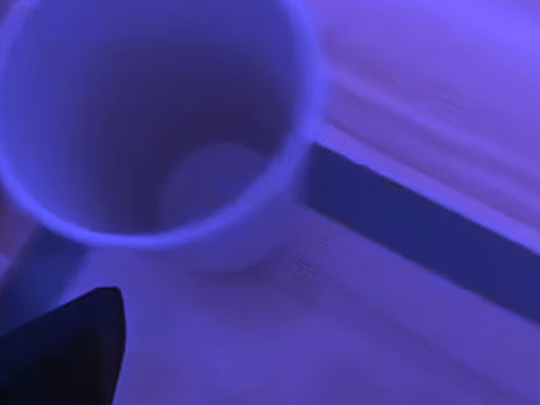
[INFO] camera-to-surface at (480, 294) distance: 24.1 centimeters
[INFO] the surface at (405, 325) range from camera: 24.1 centimeters
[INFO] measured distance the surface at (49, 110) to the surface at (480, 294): 16.7 centimeters
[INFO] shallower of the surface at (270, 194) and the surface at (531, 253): the surface at (270, 194)
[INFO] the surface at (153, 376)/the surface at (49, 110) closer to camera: the surface at (49, 110)
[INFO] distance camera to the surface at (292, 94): 19.0 centimeters
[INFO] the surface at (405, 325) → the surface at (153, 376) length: 9.9 centimeters
